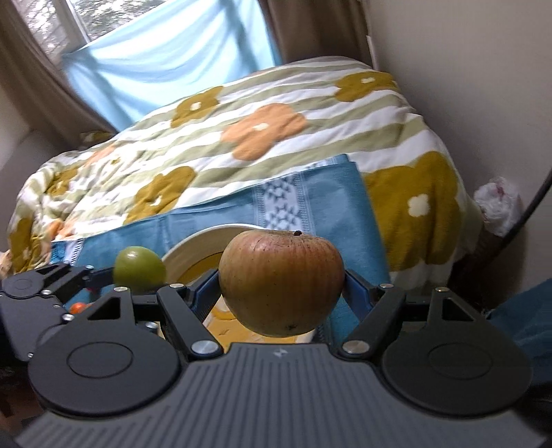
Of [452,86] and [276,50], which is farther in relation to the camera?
[276,50]

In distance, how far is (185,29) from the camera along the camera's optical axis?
1107 millimetres

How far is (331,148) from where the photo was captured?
2.125 feet

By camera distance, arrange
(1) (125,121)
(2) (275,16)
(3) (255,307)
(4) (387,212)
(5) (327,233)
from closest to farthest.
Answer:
1. (3) (255,307)
2. (5) (327,233)
3. (4) (387,212)
4. (2) (275,16)
5. (1) (125,121)

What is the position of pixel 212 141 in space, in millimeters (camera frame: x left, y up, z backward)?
(225, 237, -828)

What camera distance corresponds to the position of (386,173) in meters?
0.535

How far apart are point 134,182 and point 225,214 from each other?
70.4cm

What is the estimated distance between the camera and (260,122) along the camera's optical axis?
0.815 meters

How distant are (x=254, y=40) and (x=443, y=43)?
41.53 inches

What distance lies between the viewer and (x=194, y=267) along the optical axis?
29.2cm

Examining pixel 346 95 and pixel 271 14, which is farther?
pixel 271 14

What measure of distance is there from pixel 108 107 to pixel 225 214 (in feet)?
5.374

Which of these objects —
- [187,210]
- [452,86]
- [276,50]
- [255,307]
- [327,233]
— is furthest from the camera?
[276,50]

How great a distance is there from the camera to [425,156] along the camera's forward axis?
19.67 inches

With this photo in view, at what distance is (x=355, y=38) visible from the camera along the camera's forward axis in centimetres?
107.4

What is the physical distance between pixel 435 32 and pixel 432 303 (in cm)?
87.4

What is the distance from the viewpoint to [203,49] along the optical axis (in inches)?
48.01

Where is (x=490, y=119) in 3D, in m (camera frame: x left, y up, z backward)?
(-0.569, 0.249, -0.482)

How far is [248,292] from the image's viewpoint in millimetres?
108

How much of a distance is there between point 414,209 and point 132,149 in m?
1.120

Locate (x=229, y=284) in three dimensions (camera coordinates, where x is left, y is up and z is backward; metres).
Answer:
(0.023, -0.034, -0.114)

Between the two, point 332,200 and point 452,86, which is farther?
point 452,86

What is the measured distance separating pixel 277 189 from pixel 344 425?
31.4 cm
